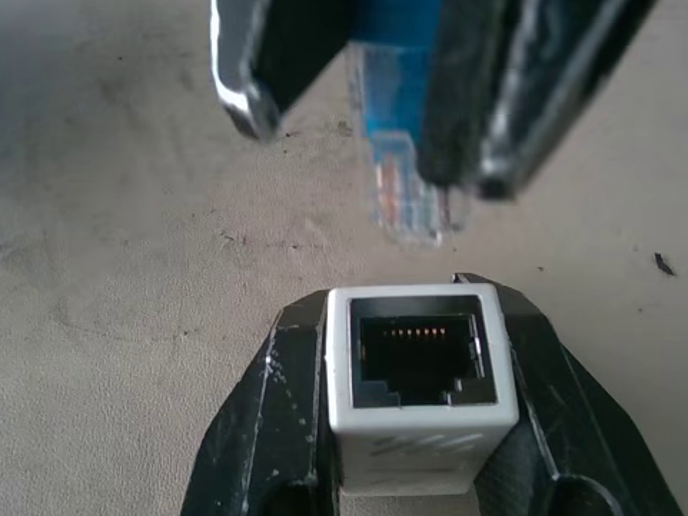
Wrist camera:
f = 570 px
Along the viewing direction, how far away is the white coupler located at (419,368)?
Approximately 7.5 cm.

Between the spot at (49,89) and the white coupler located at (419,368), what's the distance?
Approximately 12.4 cm.

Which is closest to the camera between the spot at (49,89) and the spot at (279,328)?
The spot at (279,328).

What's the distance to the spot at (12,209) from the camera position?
Approximately 12.2 cm.

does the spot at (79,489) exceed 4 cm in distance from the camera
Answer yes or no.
Yes.

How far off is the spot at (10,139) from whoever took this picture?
Approximately 13.4 cm.

